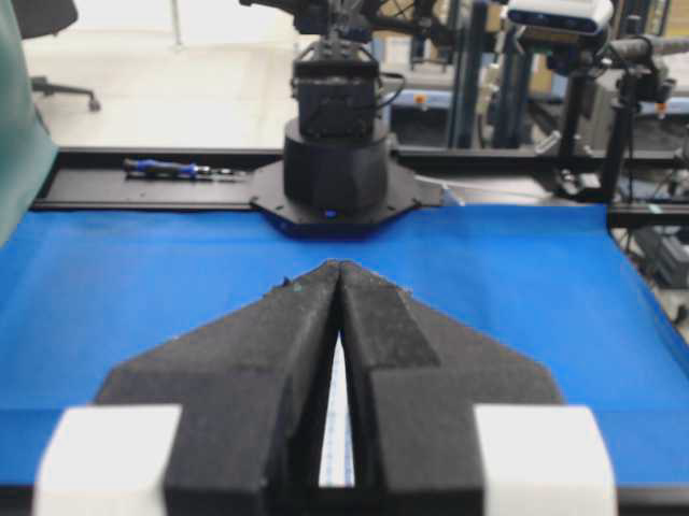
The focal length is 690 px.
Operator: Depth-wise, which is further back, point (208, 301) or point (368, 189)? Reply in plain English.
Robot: Point (368, 189), I'd say.
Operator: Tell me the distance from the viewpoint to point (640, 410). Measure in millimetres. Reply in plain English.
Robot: Approximately 88 mm.
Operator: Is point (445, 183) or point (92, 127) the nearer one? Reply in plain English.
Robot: Point (445, 183) is nearer.
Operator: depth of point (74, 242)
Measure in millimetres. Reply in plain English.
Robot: 755 mm or so.
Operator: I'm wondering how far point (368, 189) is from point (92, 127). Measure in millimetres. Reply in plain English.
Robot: 2734 mm
